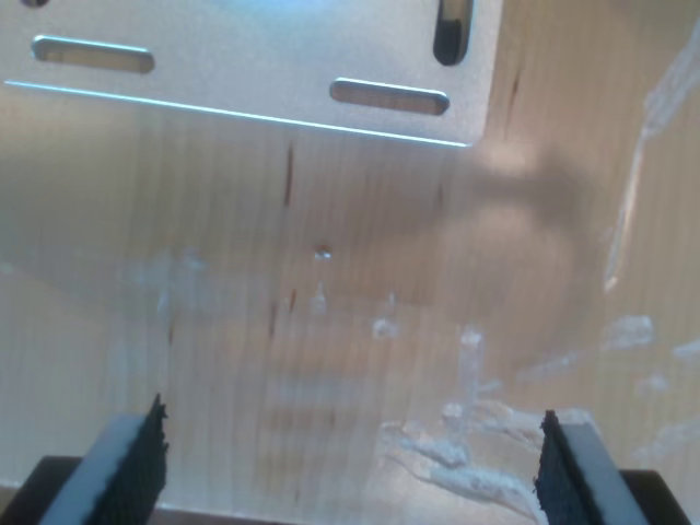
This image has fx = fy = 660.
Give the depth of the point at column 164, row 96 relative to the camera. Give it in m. About 0.177 m.
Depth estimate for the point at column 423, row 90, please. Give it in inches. About 7.0 in.
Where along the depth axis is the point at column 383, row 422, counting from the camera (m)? About 0.194 m.
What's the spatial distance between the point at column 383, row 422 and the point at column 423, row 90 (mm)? About 95 mm.
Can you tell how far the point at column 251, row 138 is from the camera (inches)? About 7.2 in.
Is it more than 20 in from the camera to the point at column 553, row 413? No.
